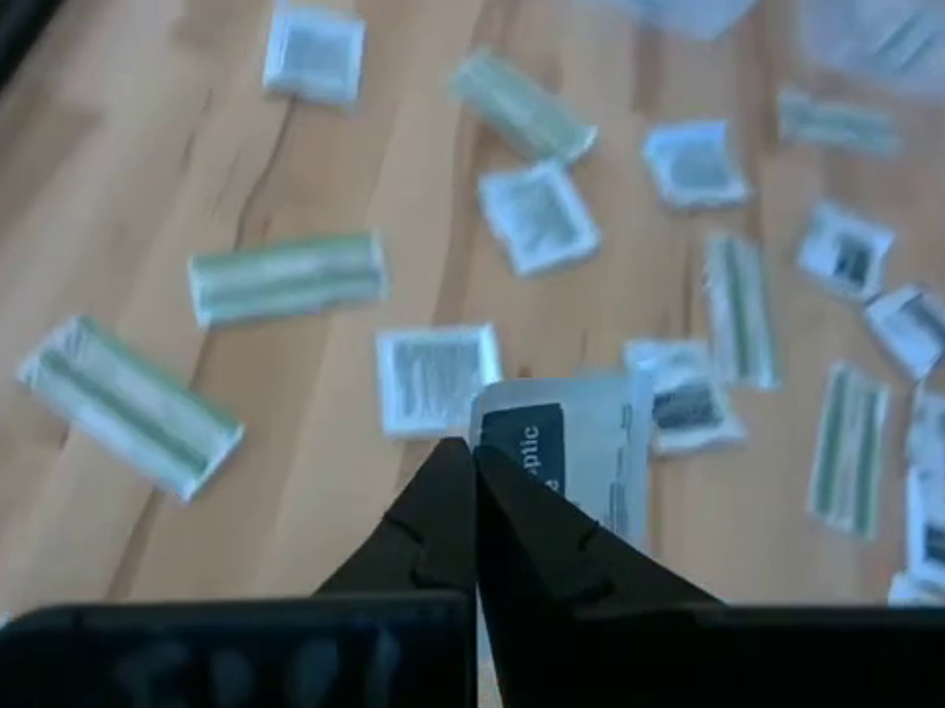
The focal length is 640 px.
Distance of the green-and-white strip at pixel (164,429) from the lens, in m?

Maybe 0.257 m.

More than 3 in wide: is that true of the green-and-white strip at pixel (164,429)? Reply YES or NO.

NO

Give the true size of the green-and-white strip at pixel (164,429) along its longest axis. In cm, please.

Best guess, 8.9 cm.

